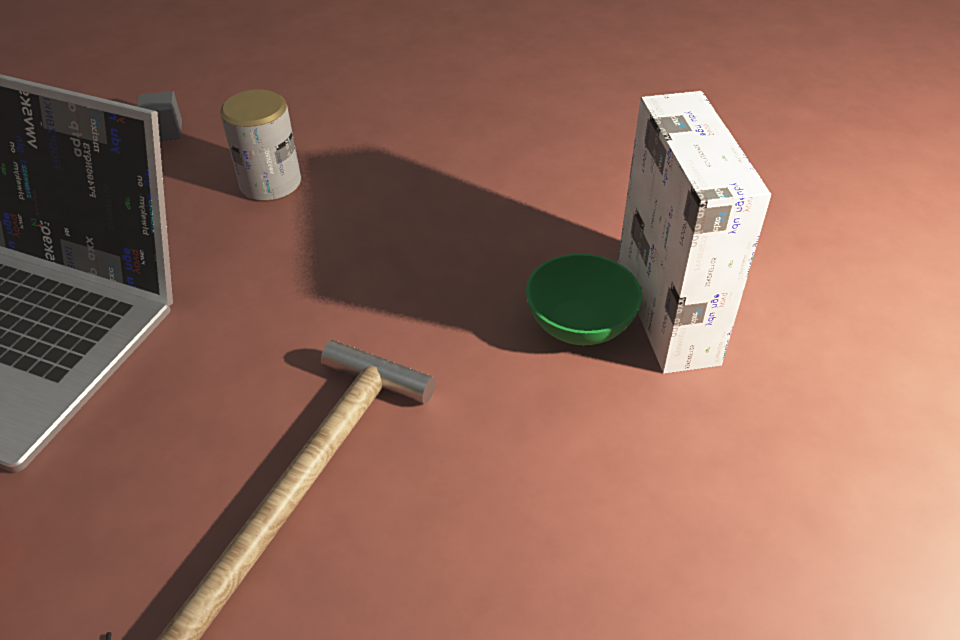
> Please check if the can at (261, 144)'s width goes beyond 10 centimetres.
no
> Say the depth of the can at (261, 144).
around 95.6 centimetres
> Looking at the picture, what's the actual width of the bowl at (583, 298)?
around 11.2 centimetres
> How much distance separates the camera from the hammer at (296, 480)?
around 71.1 centimetres
